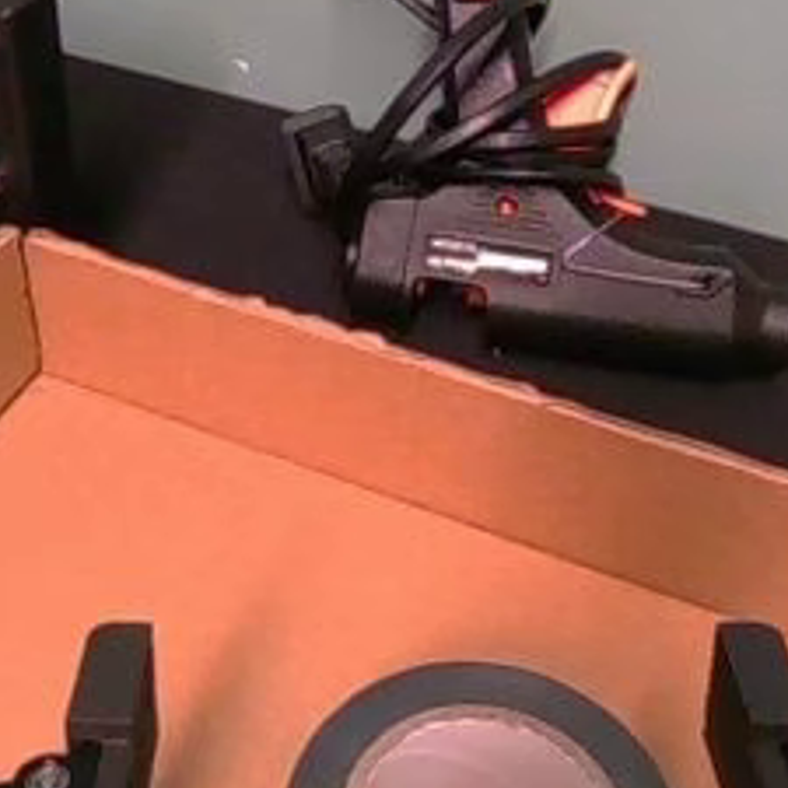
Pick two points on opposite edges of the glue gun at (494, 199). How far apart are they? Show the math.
Real size ≈ 8.3 cm
Edge pixels: (352, 310), (637, 89)
Size in pixels = sqrt((637 - 352)^2 + (310 - 89)^2) = 361 px
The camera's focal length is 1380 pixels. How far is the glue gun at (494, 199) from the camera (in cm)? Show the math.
Distance = focal length * real size / size in pixels = 1380 * 8.3 / 361 = 31.7 cm
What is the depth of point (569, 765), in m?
0.212
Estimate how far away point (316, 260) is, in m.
0.344
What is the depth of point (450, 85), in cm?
31.3
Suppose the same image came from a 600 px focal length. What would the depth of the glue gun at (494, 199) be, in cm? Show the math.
Distance = focal length * real size / size in pixels = 600 * 8.3 / 361 = 13.8 cm
